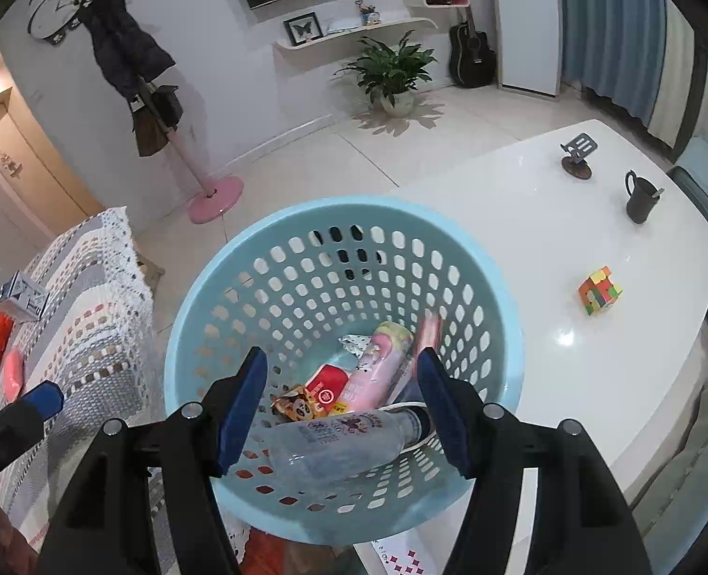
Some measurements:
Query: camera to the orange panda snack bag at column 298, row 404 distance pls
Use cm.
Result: 33.8 centimeters
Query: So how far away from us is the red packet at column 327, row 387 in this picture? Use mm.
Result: 379 millimeters
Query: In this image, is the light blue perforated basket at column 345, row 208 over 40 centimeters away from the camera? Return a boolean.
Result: false
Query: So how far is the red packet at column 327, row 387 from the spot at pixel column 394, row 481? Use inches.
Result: 8.1 inches
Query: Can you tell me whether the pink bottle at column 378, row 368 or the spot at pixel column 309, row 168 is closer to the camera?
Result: the pink bottle at column 378, row 368
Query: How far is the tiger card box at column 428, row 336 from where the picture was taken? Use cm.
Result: 29.3 centimeters
